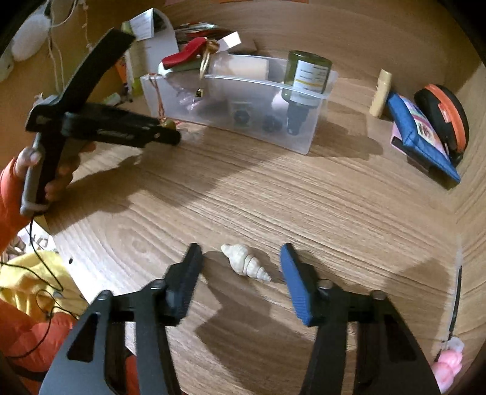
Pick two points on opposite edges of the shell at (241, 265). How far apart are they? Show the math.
True span ≈ 1.6 cm
Endpoints: (234, 271), (255, 257)
Span in the image = √((255 - 234)² + (271 - 257)²) = 25 px
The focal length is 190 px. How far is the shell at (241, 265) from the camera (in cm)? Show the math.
Depth = focal length · true span / span in the image = 190 · 1.6 / 25 = 12.2 cm
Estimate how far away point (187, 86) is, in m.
0.193
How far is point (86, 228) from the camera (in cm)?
14.2
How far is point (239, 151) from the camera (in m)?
0.200
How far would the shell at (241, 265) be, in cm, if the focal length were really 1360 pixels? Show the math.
Depth = focal length · true span / span in the image = 1360 · 1.6 / 25 = 87.0 cm
